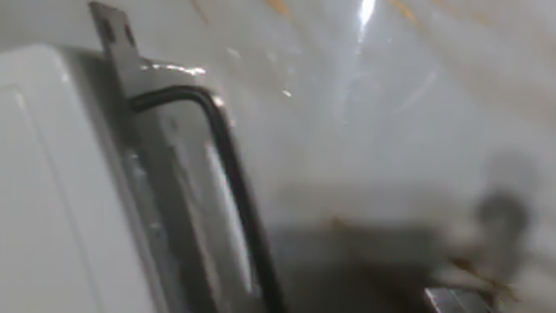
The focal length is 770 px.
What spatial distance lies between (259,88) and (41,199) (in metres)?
0.210

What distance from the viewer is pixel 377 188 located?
43.2 cm

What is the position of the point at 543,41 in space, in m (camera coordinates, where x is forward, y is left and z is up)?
(0.418, -0.146, 0.063)

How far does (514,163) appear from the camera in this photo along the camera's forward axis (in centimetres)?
42.5

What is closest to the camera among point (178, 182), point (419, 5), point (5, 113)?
point (5, 113)

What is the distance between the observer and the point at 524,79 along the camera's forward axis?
1.379 feet

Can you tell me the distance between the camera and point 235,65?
17.03 inches

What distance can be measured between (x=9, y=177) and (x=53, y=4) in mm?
223

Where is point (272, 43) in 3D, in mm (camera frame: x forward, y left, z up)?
(430, 3, 63)

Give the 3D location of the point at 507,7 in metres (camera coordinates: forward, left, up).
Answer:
(0.417, -0.126, 0.082)

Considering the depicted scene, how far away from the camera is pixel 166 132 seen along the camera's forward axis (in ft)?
0.941

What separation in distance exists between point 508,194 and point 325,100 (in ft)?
0.377

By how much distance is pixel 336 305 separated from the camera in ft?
1.442

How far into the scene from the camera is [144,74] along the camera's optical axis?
277 millimetres

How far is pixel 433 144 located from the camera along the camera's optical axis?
42.7 cm

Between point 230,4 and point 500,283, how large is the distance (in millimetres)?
217

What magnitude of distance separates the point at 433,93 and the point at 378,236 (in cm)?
8.6

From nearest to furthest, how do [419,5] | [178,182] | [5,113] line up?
[5,113] → [178,182] → [419,5]

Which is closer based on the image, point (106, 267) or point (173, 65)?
point (106, 267)

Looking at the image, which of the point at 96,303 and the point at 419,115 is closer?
the point at 96,303

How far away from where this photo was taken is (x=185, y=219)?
0.283 m

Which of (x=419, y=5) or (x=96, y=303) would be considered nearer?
(x=96, y=303)

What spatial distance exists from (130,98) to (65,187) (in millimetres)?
40
